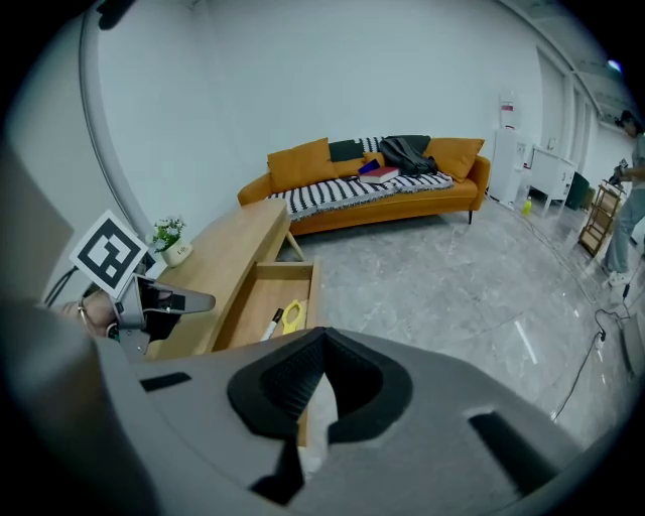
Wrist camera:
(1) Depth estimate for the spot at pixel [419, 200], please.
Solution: 31.6in or so.
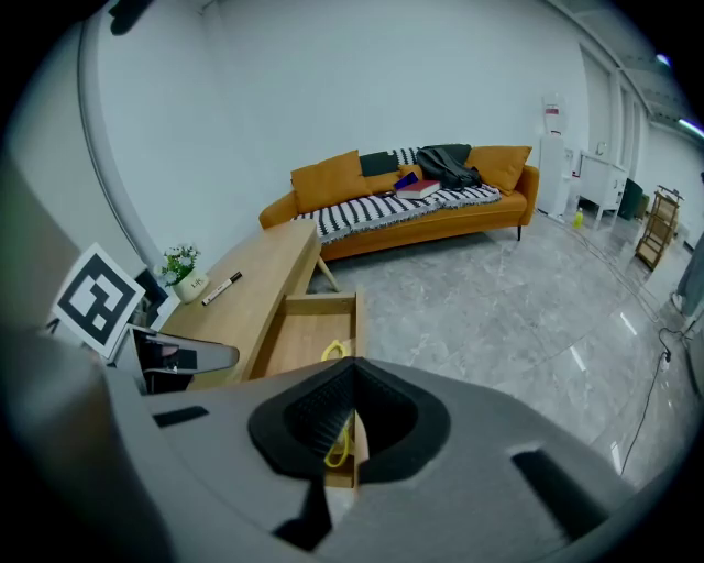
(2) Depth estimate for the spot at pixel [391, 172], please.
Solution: 43.4in or so.
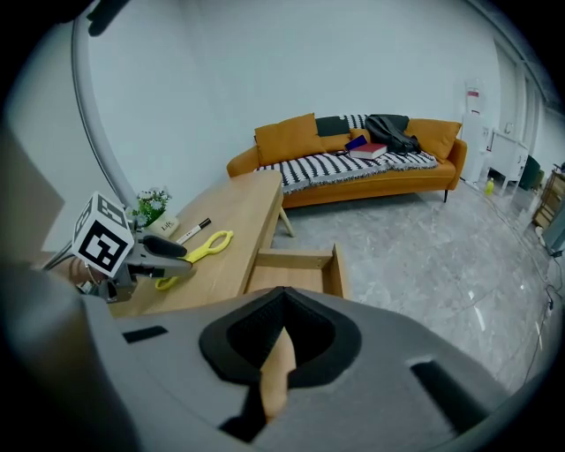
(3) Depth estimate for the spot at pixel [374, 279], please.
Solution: 21.2in or so.
